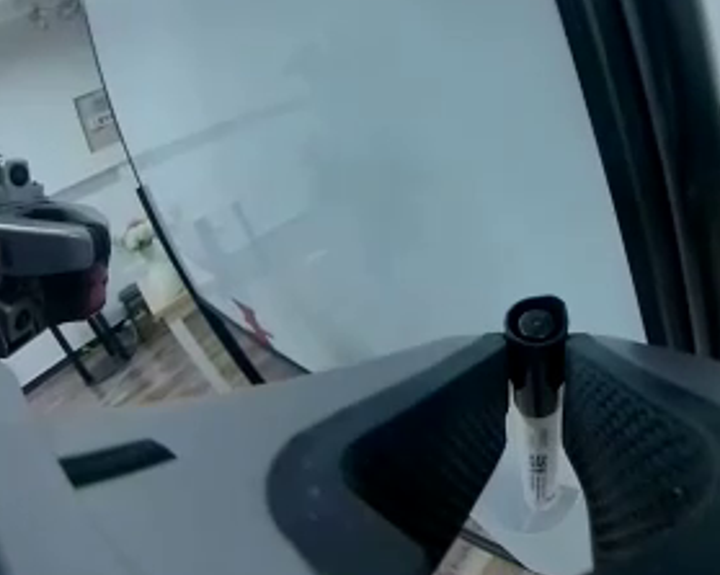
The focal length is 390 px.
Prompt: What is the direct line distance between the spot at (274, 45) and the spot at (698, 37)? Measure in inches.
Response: 8.5 in

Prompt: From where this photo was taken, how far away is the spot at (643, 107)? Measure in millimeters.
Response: 75 mm

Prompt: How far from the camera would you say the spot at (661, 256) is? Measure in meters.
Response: 0.102 m

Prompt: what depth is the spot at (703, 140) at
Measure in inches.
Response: 2.5 in

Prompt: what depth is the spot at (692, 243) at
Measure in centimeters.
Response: 8.4 cm

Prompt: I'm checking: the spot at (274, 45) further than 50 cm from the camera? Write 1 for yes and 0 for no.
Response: 0

